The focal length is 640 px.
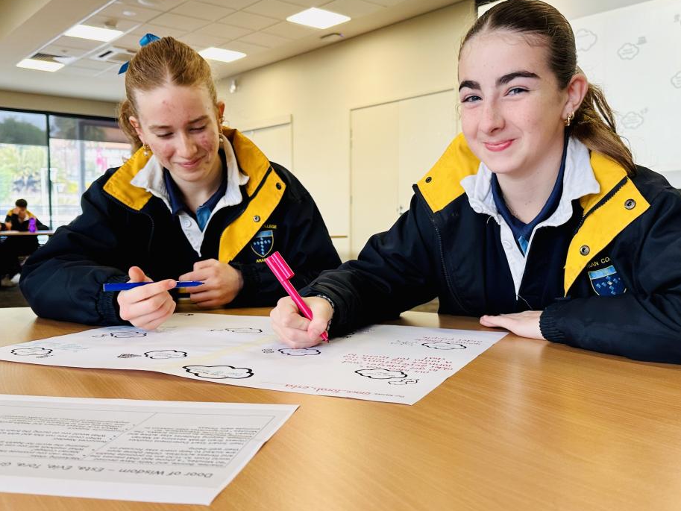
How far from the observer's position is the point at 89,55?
7573 millimetres

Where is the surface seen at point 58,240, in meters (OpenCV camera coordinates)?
(-0.61, -0.03, 1.41)

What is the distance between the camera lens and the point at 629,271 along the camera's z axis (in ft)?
3.28

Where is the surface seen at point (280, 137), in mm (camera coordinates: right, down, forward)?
(-754, -1480, 8154)

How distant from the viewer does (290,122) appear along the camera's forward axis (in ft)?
26.0

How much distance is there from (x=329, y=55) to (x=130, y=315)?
263 inches

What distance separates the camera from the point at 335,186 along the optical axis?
735 cm

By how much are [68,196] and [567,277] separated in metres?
10.3

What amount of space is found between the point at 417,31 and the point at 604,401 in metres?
6.08

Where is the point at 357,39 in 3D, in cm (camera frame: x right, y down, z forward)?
(19, -231, 694)

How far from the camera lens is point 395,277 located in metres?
1.22

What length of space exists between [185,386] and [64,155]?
34.3ft

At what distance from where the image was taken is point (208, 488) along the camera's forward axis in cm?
44

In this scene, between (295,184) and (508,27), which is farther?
(295,184)

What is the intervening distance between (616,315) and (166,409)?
1.98ft

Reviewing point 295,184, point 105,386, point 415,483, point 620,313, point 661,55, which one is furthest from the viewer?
point 661,55

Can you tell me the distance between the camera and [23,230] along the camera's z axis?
8061mm

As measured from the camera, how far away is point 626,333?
845 millimetres

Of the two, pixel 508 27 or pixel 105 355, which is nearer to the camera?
pixel 105 355

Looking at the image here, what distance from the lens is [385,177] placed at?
265 inches

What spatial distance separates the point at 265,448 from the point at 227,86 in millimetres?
8811

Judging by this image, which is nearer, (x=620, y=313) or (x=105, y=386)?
(x=105, y=386)

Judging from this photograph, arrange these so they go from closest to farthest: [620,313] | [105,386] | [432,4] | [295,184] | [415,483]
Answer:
[415,483]
[105,386]
[620,313]
[295,184]
[432,4]
